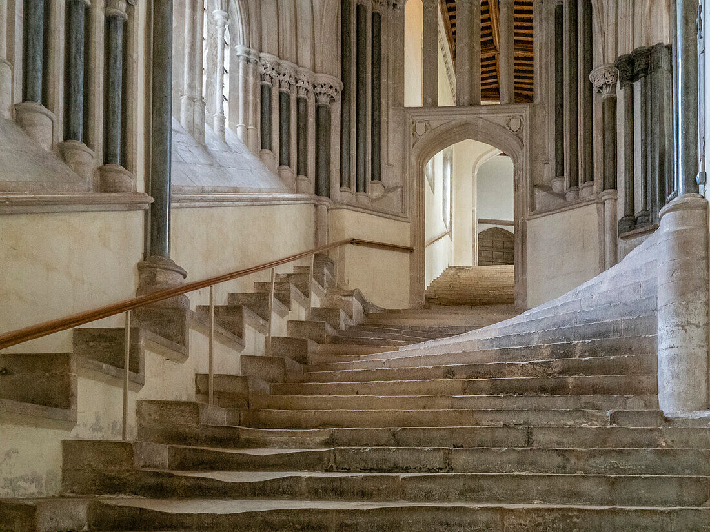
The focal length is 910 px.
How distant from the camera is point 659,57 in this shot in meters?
8.95

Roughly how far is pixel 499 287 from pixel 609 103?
112 inches

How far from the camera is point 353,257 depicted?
391 inches

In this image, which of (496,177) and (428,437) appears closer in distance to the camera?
(428,437)

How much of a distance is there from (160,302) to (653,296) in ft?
9.68

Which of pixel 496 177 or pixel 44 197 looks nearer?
pixel 44 197

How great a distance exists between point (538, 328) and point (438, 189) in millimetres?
10929

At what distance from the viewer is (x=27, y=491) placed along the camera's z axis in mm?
3963

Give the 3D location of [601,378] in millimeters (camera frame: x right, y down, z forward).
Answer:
(1308, 598, 4797)

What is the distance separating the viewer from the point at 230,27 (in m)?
9.62

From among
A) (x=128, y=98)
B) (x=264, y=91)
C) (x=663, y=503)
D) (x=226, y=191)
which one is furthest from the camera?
(x=264, y=91)

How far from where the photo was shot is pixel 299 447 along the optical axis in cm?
475

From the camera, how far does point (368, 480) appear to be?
4.07 metres

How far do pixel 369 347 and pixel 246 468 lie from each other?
2409 millimetres

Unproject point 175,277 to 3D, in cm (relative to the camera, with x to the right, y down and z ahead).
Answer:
(-122, 8, 615)

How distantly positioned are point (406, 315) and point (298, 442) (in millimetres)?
4015

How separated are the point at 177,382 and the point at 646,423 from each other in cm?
264

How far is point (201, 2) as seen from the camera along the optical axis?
28.4 ft

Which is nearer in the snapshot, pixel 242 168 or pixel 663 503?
pixel 663 503

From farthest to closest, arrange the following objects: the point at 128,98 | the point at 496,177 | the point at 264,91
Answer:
the point at 496,177 > the point at 264,91 > the point at 128,98

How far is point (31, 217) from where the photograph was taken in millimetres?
4863

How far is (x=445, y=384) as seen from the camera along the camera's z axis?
5.17 m

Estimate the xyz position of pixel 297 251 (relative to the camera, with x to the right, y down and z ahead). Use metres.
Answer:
(-0.59, -0.15, 9.37)
